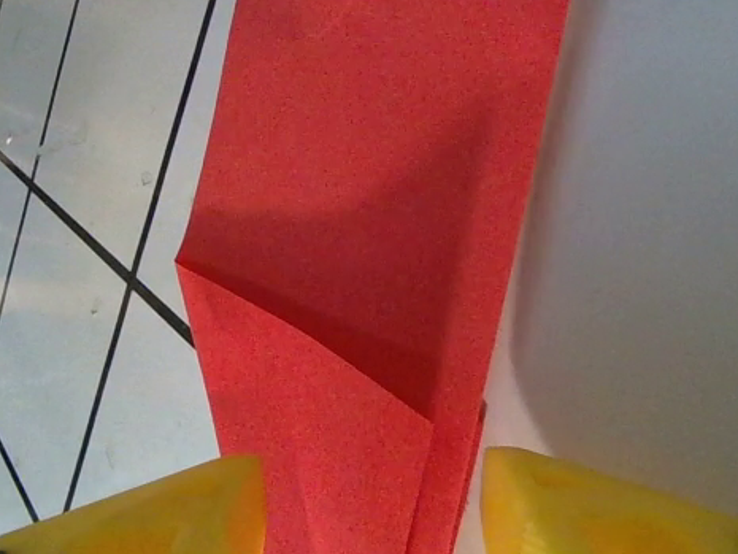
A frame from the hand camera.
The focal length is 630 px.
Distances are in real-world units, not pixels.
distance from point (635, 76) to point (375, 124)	2 inches
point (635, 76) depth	4 inches
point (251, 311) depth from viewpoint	6 inches
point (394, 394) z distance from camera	5 inches
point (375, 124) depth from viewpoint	5 inches
